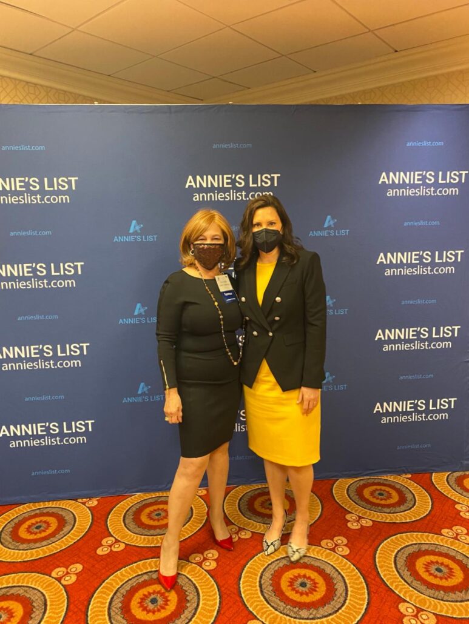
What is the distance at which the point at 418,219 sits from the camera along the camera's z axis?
8.34 ft

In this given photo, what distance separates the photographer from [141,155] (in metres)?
2.36

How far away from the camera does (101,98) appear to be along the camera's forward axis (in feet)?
13.3

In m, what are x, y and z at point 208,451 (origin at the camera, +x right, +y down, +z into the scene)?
(-0.12, 0.63, 1.94)

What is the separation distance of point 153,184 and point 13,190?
2.44ft

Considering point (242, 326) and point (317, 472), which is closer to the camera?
point (242, 326)

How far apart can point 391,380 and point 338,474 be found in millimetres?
695

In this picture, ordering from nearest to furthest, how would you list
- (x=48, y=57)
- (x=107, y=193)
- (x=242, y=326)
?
(x=242, y=326), (x=107, y=193), (x=48, y=57)

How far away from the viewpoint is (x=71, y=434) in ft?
8.38

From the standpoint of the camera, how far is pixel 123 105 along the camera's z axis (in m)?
2.30

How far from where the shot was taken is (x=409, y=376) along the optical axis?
2703 millimetres

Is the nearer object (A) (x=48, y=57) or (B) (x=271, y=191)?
(B) (x=271, y=191)

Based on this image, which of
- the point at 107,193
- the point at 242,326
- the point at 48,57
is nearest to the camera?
the point at 242,326

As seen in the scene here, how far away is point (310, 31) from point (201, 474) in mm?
2940

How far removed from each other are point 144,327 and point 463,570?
200cm

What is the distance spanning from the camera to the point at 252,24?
2.84 metres

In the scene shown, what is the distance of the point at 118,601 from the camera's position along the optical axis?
1836 millimetres

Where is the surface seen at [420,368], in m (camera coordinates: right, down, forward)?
(1.17, 0.36, 2.70)

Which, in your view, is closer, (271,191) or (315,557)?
(315,557)

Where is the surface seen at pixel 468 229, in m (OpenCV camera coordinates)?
(1.41, -0.50, 2.57)

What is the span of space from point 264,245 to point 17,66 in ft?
9.88

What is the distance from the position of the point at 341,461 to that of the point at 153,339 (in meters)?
1.44

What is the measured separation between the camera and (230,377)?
1.96 meters
